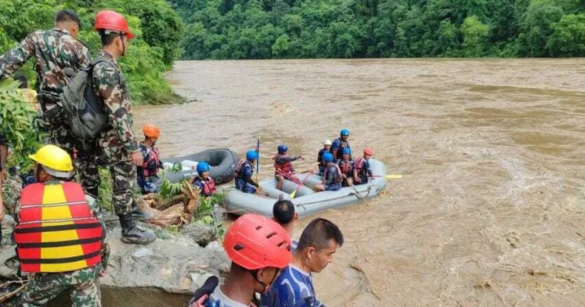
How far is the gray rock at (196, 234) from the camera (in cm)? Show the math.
Endpoints: (187, 224), (213, 240)
Real span ≈ 27.5 cm
Apparent span = sqrt((213 - 187)^2 + (240 - 224)^2) = 31 px
Focal length ≈ 480 px
Depth = focal length * real span / apparent span = 480 * 27.5 / 31 = 425.8 cm
